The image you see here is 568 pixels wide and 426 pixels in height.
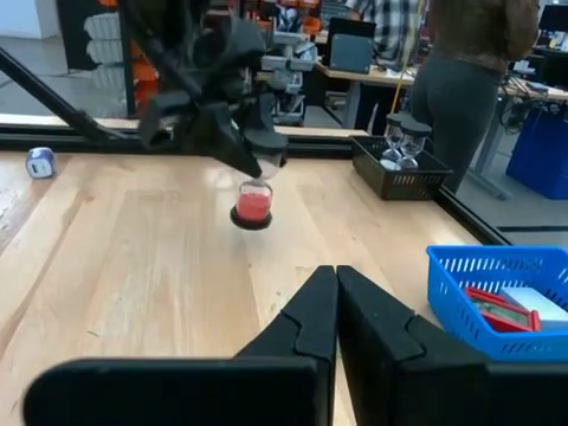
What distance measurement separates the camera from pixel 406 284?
393 millimetres

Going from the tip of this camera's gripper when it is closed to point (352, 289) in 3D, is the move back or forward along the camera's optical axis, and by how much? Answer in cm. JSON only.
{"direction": "back", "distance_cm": 2.2}

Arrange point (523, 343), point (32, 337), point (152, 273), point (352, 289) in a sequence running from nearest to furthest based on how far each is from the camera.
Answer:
point (352, 289), point (523, 343), point (32, 337), point (152, 273)

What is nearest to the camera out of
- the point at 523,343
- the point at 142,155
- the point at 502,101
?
the point at 523,343

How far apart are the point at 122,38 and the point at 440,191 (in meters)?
2.342

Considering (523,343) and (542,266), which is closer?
(523,343)

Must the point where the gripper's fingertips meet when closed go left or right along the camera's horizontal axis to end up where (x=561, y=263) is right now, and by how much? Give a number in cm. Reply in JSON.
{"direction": "right", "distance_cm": 25.9}

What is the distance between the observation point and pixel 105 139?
1.992 feet

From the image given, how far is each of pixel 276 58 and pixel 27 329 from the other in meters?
2.053

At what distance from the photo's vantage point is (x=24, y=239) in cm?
39.8

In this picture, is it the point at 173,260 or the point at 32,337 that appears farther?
the point at 173,260

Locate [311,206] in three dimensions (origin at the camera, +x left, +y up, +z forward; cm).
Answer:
(-3.9, 0.9, 52.4)

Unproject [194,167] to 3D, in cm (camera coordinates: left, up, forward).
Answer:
(13.9, 7.1, 60.1)

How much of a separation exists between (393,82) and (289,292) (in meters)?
2.108

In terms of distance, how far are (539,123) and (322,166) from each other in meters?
2.956

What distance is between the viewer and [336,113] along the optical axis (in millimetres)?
3663

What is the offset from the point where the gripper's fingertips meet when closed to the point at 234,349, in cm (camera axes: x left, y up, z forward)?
(5.2, -8.8, 19.2)

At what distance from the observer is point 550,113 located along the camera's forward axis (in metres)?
2.743

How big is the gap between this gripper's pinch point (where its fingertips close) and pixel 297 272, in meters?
0.289

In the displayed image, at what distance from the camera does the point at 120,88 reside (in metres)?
2.517

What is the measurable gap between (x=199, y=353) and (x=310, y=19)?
218.8cm

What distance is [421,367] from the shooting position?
0.052 metres

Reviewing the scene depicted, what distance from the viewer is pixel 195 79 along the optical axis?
0.375 meters

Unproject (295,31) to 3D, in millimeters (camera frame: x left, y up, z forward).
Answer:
(-63, 988, 2071)

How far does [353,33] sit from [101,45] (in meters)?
1.534

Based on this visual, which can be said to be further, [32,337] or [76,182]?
[76,182]

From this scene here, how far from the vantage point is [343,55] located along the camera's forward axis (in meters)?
2.121
